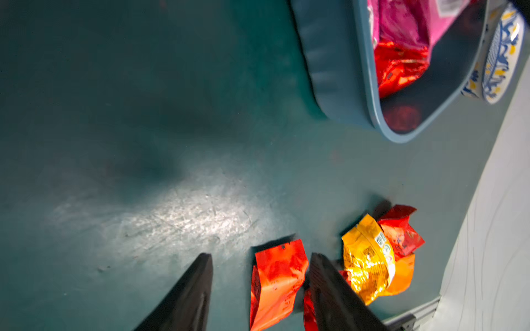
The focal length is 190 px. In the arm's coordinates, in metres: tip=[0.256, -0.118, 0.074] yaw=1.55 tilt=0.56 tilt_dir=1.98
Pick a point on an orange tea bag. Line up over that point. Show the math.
Orange tea bag: at (278, 272)
Spot straight below the gripper: (223, 210)
Offset right in the picture ≈ 0.043 m
Offset up in the picture ≈ -0.063 m
Picture right, in the arm's axes = (cos(yaw), sin(yaw)) = (cos(1.55), sin(1.55)) = (0.021, 1.000)
Picture up, in the arm's axes = (-sin(yaw), cos(yaw)) = (-1.000, 0.021)
Move = offset right · picture right + offset up · picture up = 0.043 · (0.021, 1.000) + (-0.063) · (-1.000, 0.021) = (0.064, 0.042) m
New position = tip + move = (0.256, -0.118) + (0.064, 0.042) = (0.320, -0.076) m
Distance to move = √(0.064² + 0.042²) = 0.077 m
Lined up before the move (within 0.02 m)? 0.077 ≥ 0.02, so no
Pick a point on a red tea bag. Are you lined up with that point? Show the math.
Red tea bag: at (405, 239)
Spot straight below the gripper: (223, 210)
Offset right in the picture ≈ 0.247 m
Offset up in the picture ≈ -0.092 m
Picture right, in the arm's axes = (cos(yaw), sin(yaw)) = (cos(1.55), sin(1.55)) = (0.021, 1.000)
Picture up, in the arm's axes = (-sin(yaw), cos(yaw)) = (-1.000, 0.021)
Move = offset right · picture right + offset up · picture up = 0.247 · (0.021, 1.000) + (-0.092) · (-1.000, 0.021) = (0.097, 0.245) m
New position = tip + move = (0.256, -0.118) + (0.097, 0.245) = (0.353, 0.127) m
Distance to move = √(0.097² + 0.245²) = 0.264 m
Lined up (within 0.02 m)? 0.264 ≥ 0.02, so no
